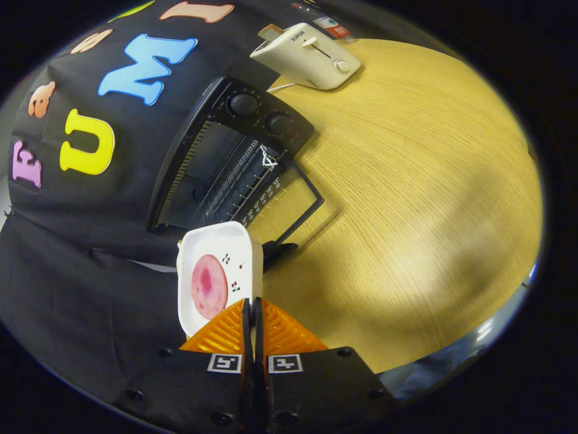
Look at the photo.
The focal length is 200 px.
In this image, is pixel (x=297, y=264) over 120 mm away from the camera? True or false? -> true
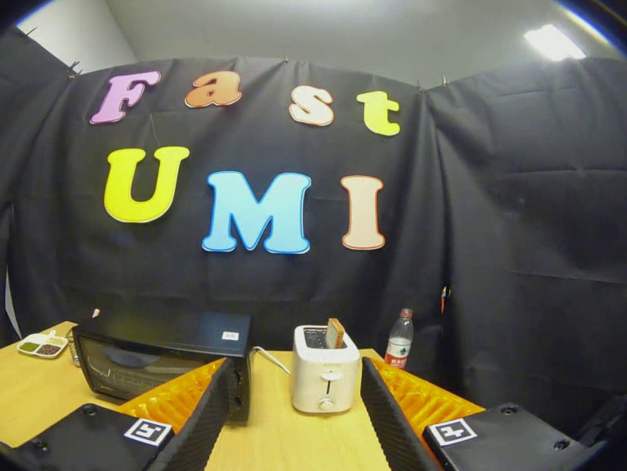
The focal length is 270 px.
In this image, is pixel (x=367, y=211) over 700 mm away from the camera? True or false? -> true
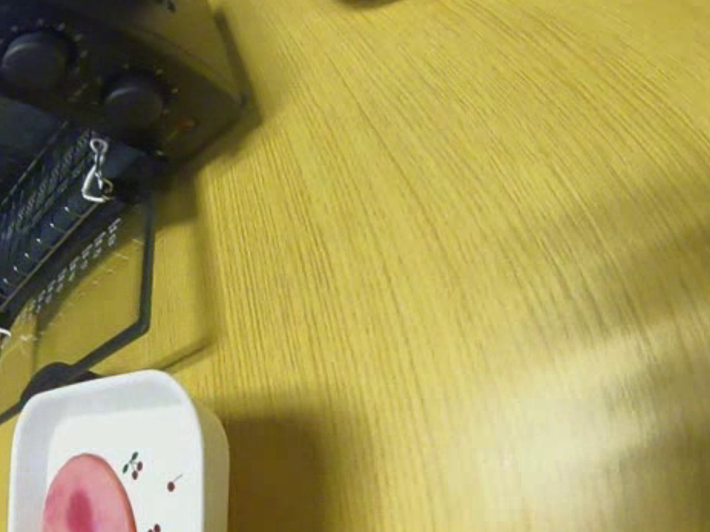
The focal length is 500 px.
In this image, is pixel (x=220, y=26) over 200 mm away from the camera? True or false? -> true
